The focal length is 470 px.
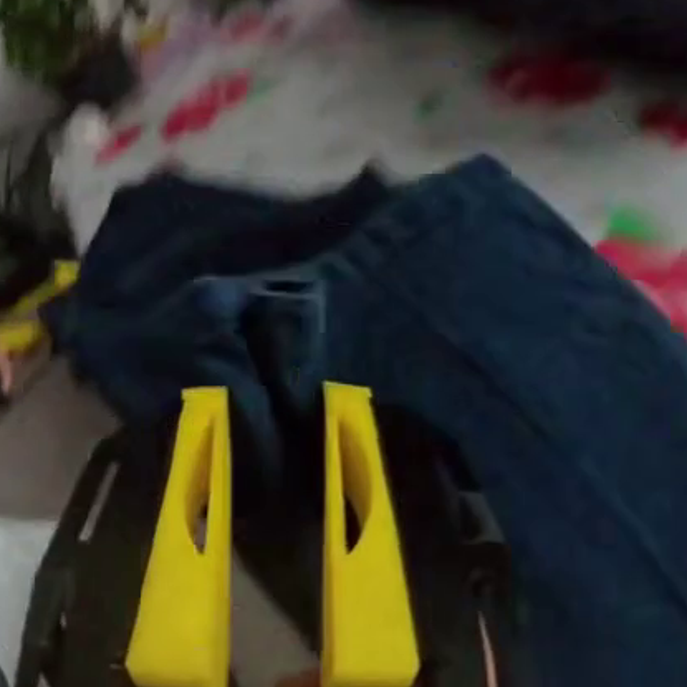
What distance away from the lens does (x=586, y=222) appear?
1.117 ft

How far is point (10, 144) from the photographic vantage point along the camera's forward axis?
1.026m

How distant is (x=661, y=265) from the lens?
299mm

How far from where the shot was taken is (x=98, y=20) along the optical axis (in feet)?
2.631

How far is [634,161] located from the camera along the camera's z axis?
36.3cm

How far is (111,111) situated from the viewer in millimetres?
872
